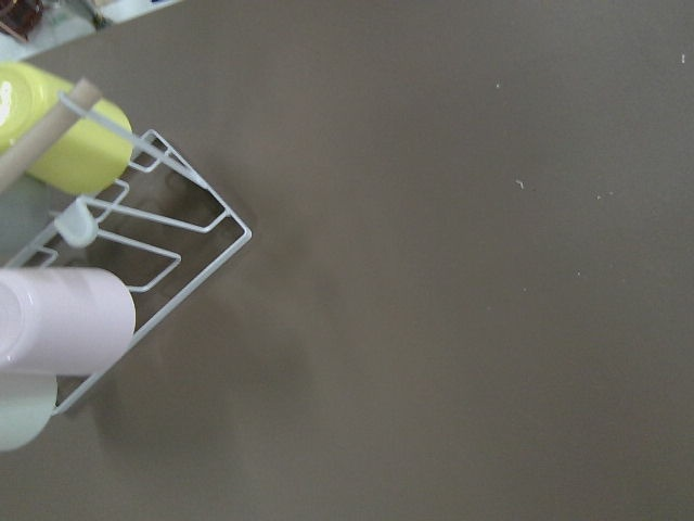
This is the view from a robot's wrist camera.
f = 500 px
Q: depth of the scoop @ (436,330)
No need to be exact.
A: Can't see any scoop.
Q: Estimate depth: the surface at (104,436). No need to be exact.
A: Approx. 42 cm.
